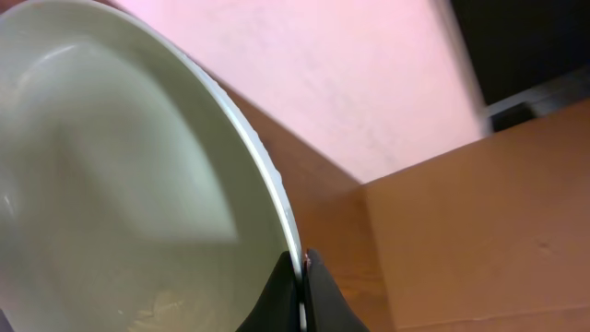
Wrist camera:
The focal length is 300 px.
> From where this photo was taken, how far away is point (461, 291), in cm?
69.9 cm.
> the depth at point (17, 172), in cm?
14.4 cm.
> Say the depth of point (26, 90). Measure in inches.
4.9 in.
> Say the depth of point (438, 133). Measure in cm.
75.5 cm.
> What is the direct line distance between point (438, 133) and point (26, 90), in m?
0.795 m.
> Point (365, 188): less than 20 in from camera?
Nope.
